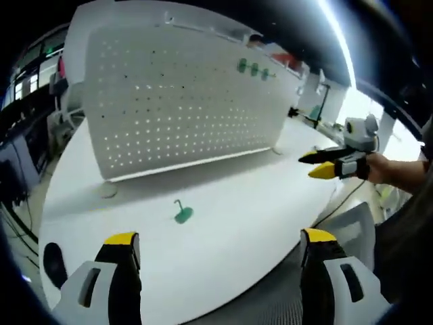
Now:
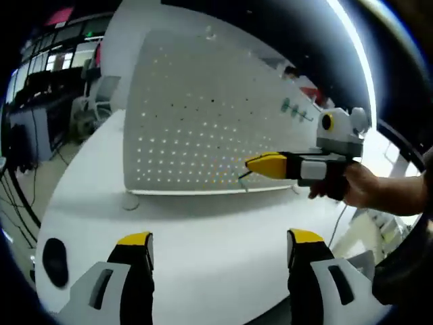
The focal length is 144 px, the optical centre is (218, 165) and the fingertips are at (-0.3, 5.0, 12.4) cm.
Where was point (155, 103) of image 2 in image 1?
[111, 93]
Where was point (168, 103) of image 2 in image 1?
[125, 90]
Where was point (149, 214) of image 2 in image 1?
[129, 197]
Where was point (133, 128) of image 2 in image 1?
[95, 119]
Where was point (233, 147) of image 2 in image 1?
[201, 123]
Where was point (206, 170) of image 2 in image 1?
[174, 143]
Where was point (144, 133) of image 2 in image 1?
[106, 121]
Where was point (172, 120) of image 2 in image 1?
[130, 103]
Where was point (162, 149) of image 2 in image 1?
[126, 132]
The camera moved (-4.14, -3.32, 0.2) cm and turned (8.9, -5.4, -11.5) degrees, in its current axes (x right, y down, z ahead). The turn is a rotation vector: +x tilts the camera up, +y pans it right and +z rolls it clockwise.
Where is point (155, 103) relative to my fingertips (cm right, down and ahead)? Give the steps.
In image 1: (111, 93)
Lens distortion: too large to triangulate
Depth by eye ~ 23.2 cm
Right of the camera ~ -11.8 cm
Down from the camera ~ -11.5 cm
From the fingertips = (right, down, depth) - fingertips = (-11.8, -11.5, 23.2) - (-0.3, 5.0, 12.4) = (-11.5, -16.5, 10.8) cm
Between the fingers? no
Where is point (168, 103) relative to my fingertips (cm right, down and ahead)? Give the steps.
In image 1: (125, 90)
Lens distortion: too large to triangulate
Depth by eye ~ 24.3 cm
Right of the camera ~ -9.6 cm
Down from the camera ~ -11.7 cm
From the fingertips = (right, down, depth) - fingertips = (-9.6, -11.7, 24.3) - (-0.3, 5.0, 12.4) = (-9.3, -16.7, 11.9) cm
Between the fingers? no
